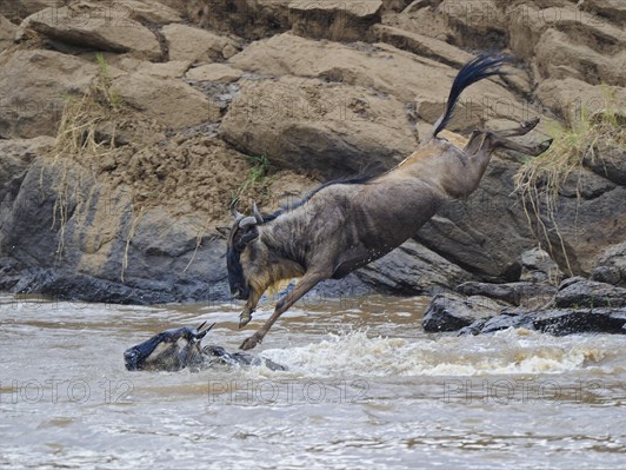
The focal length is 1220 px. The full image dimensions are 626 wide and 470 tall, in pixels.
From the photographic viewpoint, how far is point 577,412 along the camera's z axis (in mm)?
6320

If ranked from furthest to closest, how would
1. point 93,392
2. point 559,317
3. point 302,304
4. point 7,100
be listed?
point 7,100 > point 302,304 > point 559,317 > point 93,392

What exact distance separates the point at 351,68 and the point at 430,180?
3843mm

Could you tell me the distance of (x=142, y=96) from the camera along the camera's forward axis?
43.2 ft

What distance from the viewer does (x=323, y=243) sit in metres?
9.28

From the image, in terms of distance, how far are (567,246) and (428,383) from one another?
442cm

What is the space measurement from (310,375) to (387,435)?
5.96 feet

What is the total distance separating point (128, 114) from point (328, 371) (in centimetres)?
604

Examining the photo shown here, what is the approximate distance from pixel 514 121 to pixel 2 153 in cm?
564

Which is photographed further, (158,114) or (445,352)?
(158,114)

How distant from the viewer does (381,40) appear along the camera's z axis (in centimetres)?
1424

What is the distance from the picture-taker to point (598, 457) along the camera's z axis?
5.51 meters

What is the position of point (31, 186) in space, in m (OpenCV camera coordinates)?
(-2.94, -0.50, 12.78)

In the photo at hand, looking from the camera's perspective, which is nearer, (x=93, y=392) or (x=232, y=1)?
(x=93, y=392)

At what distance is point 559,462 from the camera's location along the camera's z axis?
5.44 m

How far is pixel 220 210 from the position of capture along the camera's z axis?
12219 mm

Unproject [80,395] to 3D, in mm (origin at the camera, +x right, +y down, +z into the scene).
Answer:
(-1377, 948, 7254)

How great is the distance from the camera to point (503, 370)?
7.64m

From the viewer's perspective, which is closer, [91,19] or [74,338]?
[74,338]

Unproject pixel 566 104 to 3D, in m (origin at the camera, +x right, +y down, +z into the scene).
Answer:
(2.69, -1.39, 12.97)

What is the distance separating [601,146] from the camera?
11.5 metres

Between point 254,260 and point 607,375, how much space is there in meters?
2.99

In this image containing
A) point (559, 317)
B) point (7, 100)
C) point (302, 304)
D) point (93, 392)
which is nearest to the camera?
point (93, 392)
